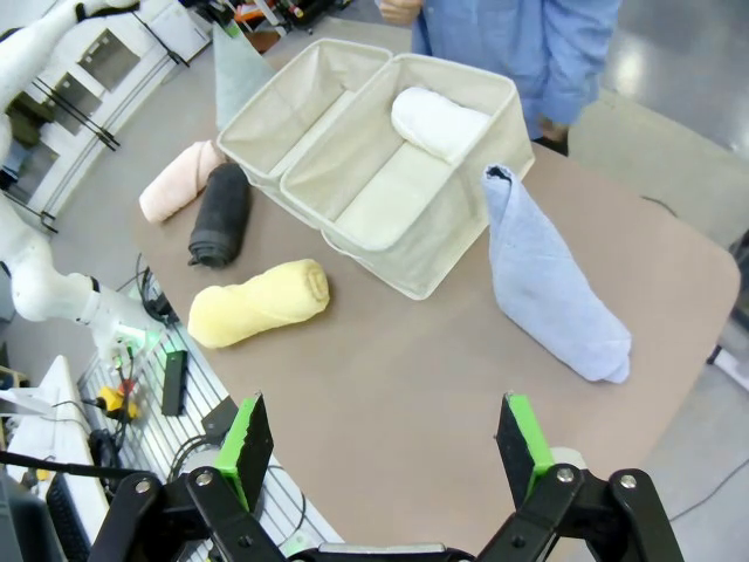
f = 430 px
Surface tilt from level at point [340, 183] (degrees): 88 degrees
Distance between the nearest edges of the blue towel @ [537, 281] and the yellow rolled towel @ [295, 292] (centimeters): 23.3 centimeters
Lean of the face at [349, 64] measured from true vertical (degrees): 6 degrees
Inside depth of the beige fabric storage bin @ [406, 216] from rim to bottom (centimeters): 13.9 centimeters
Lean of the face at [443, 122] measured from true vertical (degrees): 63 degrees
